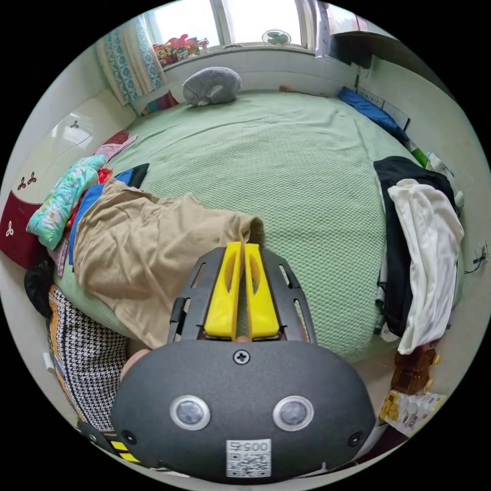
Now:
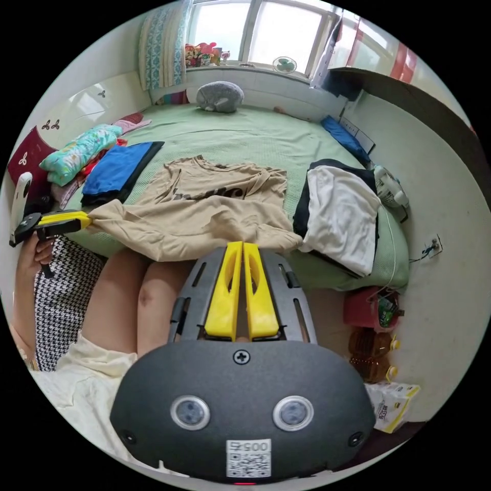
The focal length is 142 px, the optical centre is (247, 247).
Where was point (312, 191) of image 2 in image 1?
[410, 241]
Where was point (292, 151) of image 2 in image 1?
[336, 142]
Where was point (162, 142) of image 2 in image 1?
[147, 165]
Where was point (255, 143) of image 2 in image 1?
[281, 136]
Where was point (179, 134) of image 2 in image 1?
[169, 144]
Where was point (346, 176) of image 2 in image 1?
[438, 199]
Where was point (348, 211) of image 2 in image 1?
[444, 267]
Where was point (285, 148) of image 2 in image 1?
[325, 138]
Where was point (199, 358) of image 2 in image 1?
on the gripper
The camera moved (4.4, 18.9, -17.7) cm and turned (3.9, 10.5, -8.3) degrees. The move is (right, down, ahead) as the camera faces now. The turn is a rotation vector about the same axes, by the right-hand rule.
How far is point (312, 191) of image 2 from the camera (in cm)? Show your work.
In image 1: (410, 241)
Lens distortion: too large to triangulate
Depth by eye ≈ 34.9 cm
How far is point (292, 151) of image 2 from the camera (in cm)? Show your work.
In image 1: (336, 142)
Lens distortion: too large to triangulate
Depth by eye ≈ 57.4 cm
